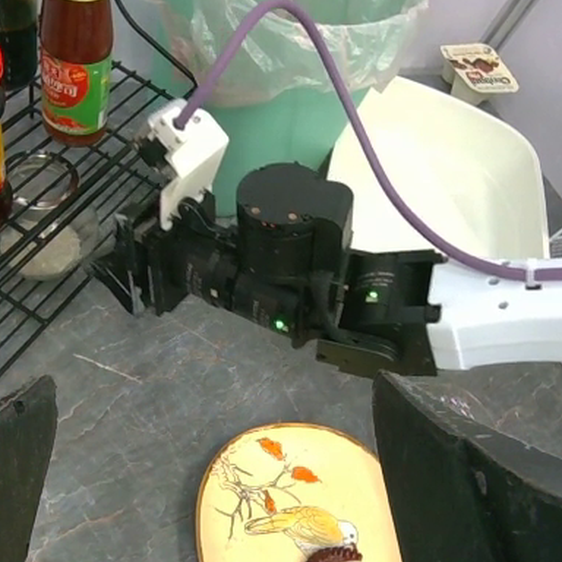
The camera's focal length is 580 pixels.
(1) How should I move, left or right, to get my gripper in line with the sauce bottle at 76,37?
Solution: Left, I think.
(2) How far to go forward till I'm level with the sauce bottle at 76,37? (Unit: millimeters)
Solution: About 322 mm along the axis.
